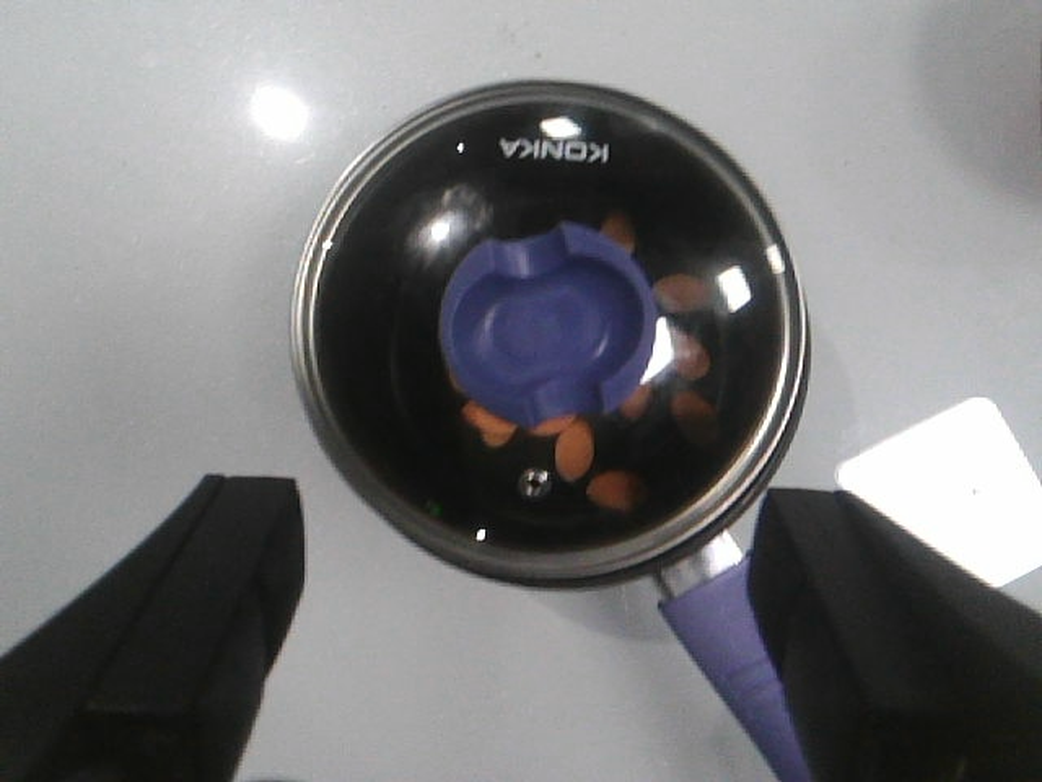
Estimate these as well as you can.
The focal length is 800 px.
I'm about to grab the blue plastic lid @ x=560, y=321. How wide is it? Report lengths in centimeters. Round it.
6 cm

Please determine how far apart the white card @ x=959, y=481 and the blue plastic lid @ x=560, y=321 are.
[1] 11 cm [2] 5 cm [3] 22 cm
[3]

